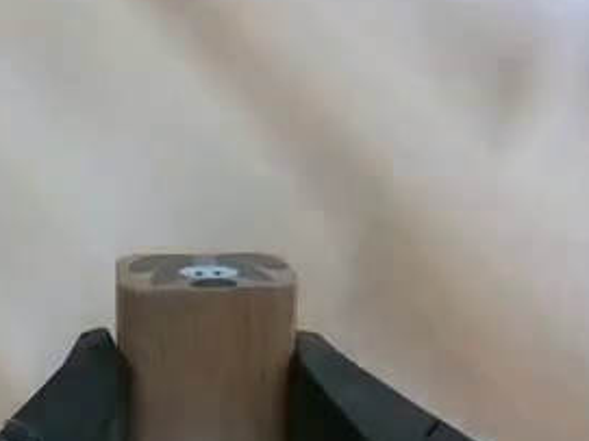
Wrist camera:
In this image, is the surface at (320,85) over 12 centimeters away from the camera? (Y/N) Y
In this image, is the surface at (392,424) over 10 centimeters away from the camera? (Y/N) N
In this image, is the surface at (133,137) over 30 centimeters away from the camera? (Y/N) N
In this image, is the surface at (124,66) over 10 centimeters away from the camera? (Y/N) Y
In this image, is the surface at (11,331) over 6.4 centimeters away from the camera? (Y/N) Y
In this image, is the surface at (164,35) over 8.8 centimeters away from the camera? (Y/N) Y
